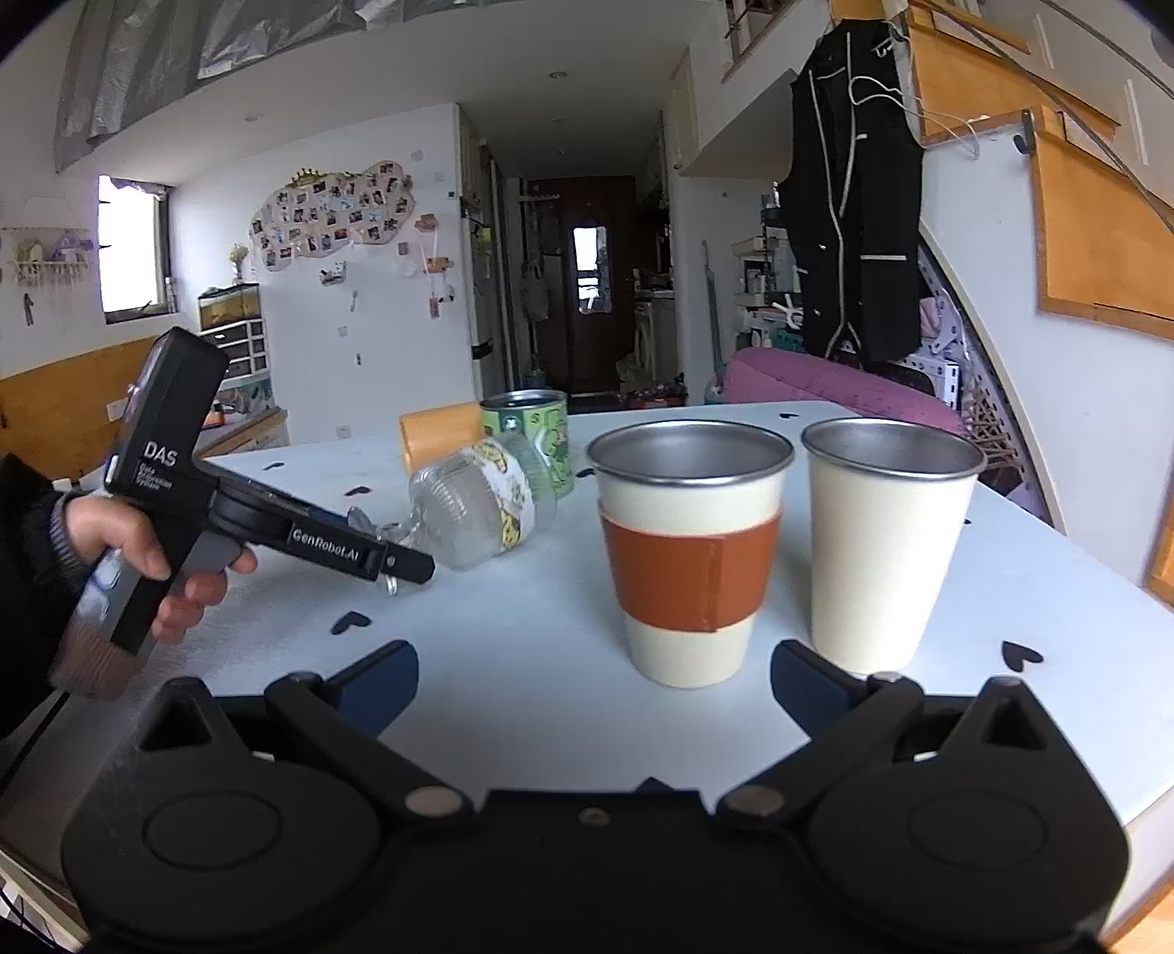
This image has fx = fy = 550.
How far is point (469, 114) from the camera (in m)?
2.281
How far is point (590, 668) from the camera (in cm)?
25.9
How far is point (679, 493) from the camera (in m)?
0.191
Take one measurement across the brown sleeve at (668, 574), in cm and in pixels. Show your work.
Real span ≈ 6.5 cm
Edge pixels: (612, 574), (769, 575)
Span in the image = √((769 − 612)² + (575 − 574)²) = 157 px
